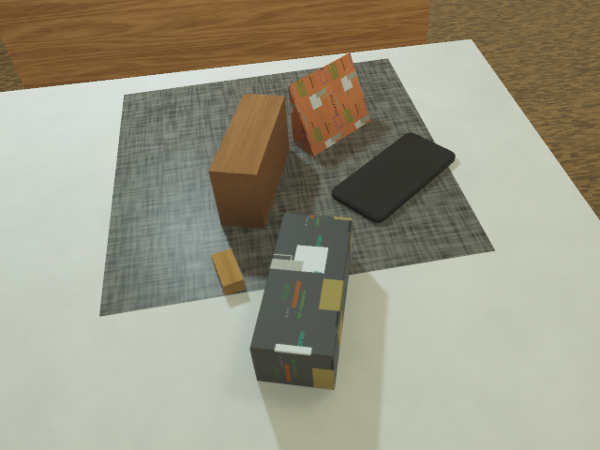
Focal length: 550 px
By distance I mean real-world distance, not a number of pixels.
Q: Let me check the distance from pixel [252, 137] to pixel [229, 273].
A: Approximately 6 inches.
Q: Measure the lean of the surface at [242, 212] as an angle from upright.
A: Approximately 0 degrees.
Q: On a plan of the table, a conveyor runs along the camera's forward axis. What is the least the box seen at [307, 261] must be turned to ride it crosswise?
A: Approximately 81 degrees.
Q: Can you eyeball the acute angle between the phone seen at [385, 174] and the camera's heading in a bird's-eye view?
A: Approximately 48 degrees.
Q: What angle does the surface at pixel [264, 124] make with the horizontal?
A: Approximately 0 degrees.
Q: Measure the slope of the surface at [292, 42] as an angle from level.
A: Approximately 90 degrees.
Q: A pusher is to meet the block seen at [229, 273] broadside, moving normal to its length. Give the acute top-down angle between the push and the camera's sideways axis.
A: Approximately 18 degrees.
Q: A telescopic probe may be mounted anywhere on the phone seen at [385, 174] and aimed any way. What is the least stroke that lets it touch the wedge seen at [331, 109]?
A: Approximately 2 inches.
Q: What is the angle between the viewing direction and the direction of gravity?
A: Approximately 44 degrees.
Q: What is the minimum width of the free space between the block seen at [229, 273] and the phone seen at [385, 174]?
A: Approximately 5 inches.
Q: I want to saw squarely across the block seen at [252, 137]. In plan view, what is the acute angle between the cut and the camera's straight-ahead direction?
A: Approximately 80 degrees.
